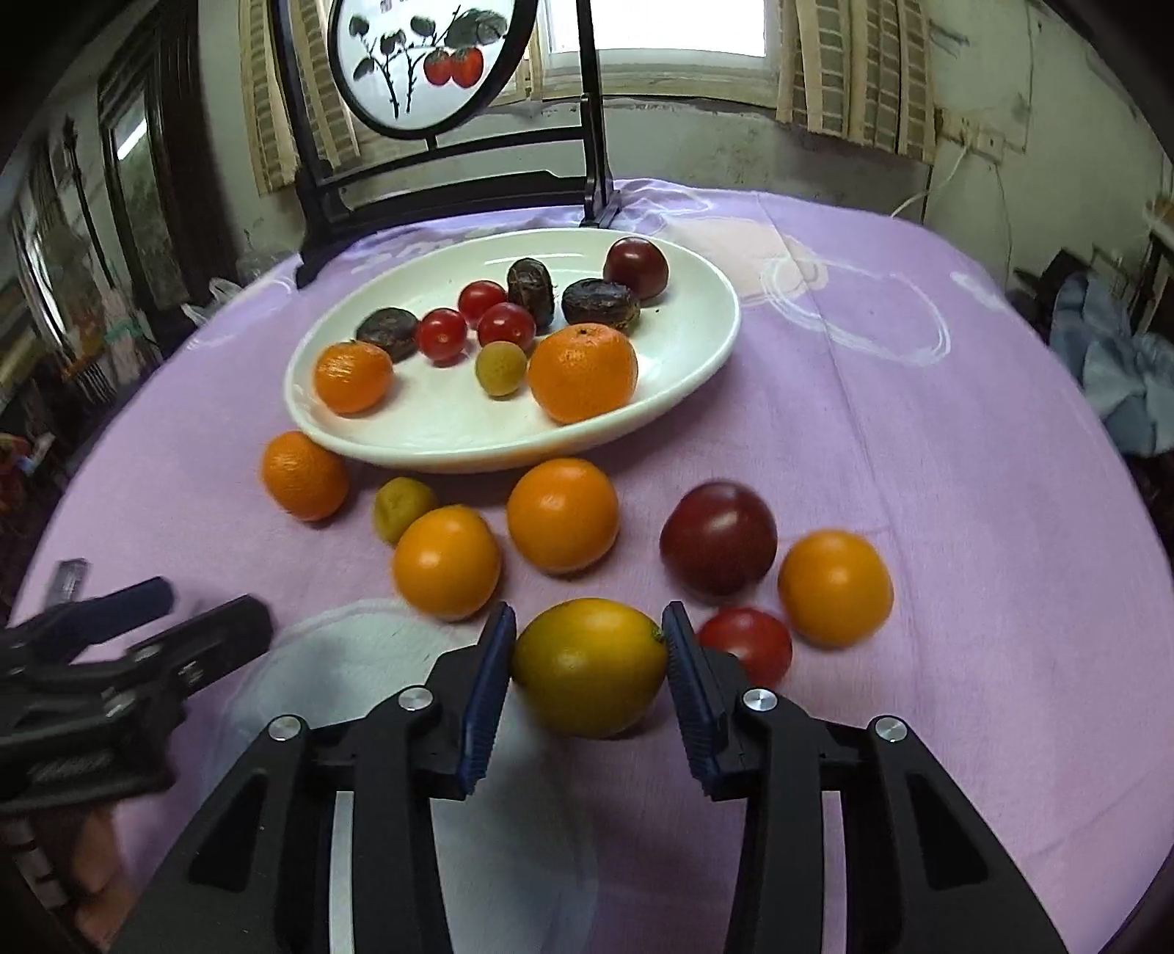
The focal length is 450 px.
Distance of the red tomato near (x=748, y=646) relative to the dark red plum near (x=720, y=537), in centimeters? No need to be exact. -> 3 centimeters
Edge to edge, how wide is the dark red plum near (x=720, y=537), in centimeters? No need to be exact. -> 4 centimeters
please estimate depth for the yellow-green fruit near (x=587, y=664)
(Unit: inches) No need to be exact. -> 4 inches
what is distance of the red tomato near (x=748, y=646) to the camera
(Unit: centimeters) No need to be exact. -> 11 centimeters
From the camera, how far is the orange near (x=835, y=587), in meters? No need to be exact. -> 0.12 meters
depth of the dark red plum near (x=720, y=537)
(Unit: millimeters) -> 128 millimeters
